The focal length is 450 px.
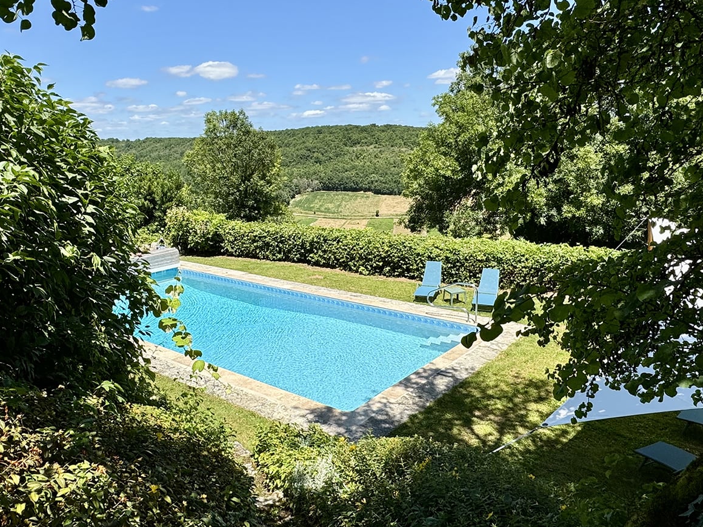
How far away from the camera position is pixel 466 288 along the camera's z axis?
534 inches

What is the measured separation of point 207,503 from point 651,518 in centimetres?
245

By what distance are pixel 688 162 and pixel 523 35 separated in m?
1.60

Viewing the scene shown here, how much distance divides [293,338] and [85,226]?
8883 mm

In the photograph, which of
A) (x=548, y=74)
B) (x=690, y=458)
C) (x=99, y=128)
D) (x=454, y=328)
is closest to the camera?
(x=548, y=74)

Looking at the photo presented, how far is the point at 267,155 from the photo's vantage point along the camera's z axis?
26.0m

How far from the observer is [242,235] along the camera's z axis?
19305mm

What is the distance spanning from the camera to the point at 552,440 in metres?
6.12

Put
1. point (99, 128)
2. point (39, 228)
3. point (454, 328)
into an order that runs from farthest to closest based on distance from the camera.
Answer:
point (454, 328)
point (99, 128)
point (39, 228)

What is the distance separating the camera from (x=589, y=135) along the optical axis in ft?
7.76

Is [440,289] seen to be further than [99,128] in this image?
Yes

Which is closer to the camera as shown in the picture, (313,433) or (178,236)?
(313,433)

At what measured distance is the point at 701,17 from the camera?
2.23 metres

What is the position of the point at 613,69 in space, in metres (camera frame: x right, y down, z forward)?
(1.17, -0.87, 2.04)

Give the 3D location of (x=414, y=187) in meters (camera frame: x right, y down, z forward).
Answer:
(3.57, -4.31, 25.77)

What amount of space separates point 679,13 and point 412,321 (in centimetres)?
985

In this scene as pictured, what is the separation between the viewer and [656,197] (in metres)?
2.91

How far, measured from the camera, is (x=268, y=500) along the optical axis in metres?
4.59

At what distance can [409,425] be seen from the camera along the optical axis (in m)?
6.58

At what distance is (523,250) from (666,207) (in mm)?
10981

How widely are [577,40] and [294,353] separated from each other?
983cm

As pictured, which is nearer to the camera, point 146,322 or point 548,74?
point 548,74

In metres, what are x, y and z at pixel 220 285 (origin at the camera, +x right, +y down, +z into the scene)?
(-4.66, 0.76, 16.05)
